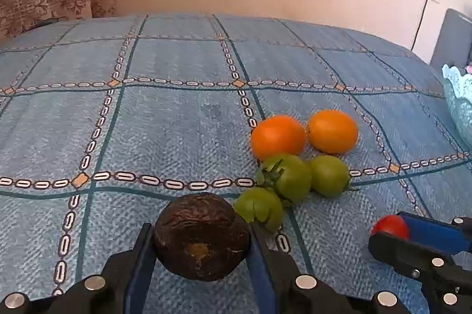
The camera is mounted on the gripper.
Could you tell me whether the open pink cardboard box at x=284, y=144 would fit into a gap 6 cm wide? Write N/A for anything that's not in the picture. N/A
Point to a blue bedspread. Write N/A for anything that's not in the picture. x=32, y=141
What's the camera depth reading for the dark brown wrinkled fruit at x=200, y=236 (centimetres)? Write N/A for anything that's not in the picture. roughly 10.0 cm
